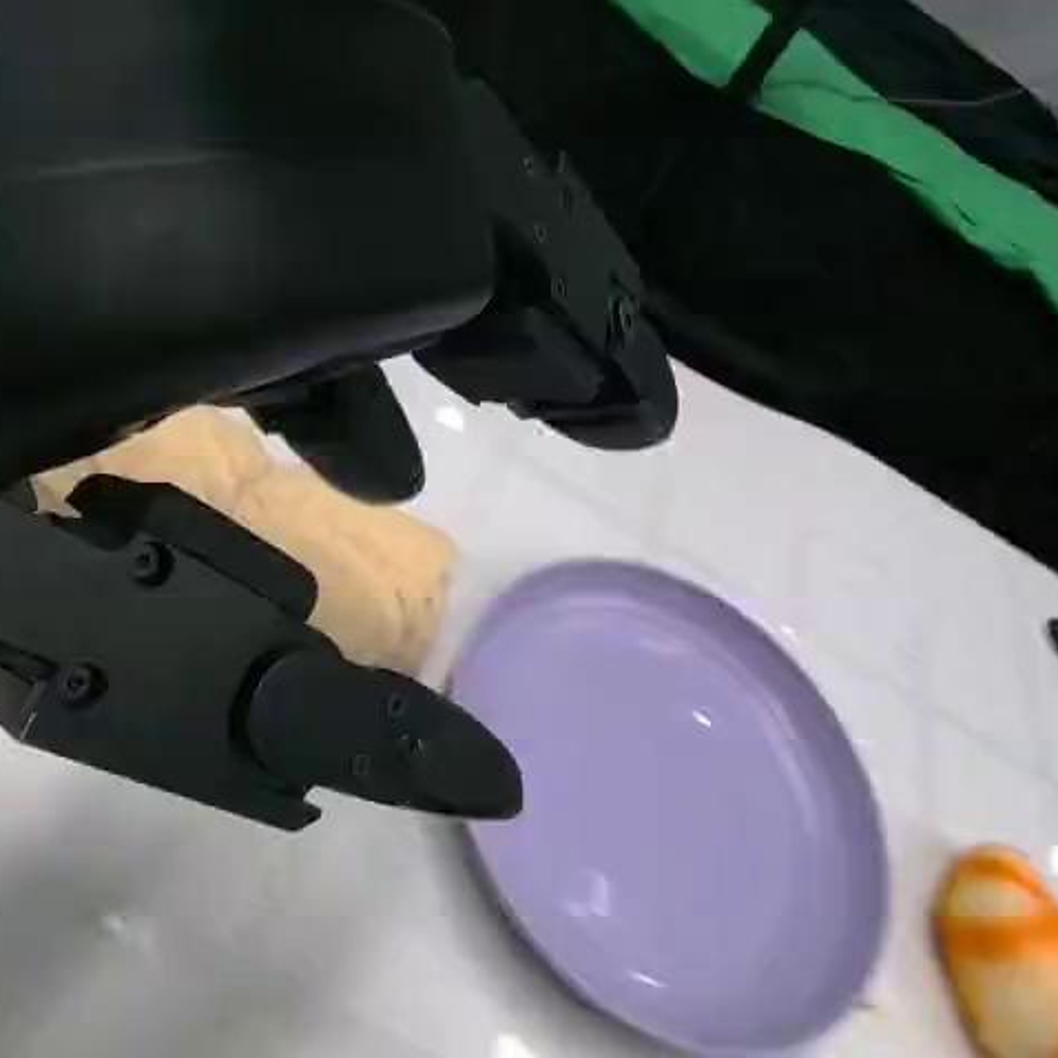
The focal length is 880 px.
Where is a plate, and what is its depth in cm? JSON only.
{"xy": [676, 826], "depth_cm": 35.0}
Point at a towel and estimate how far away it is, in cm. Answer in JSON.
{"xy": [324, 534], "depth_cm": 29.7}
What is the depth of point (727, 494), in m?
0.52
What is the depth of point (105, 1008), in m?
0.23
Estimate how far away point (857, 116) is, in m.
0.82
